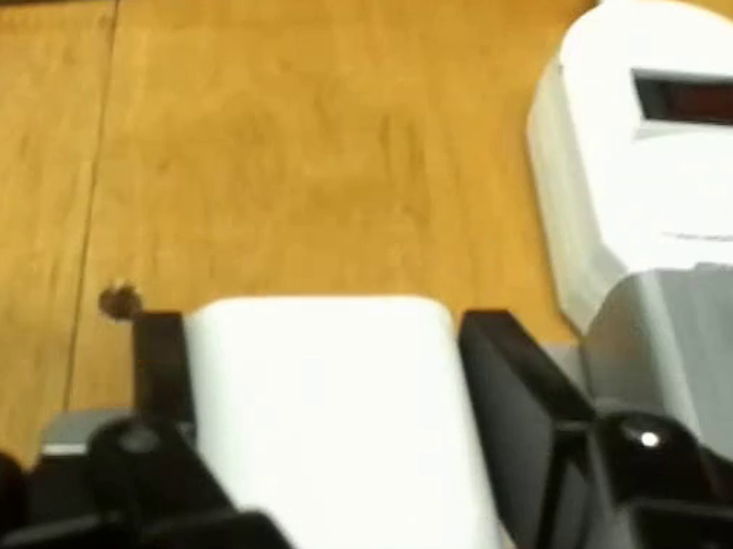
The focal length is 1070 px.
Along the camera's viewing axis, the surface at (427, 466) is 14.4 cm out.
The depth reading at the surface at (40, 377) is 20.1 cm.
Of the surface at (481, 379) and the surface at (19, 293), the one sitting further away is the surface at (19, 293).
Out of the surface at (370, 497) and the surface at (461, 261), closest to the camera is the surface at (370, 497).
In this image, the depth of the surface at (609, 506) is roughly 12.1 cm.
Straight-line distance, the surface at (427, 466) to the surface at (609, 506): 2.9 cm.
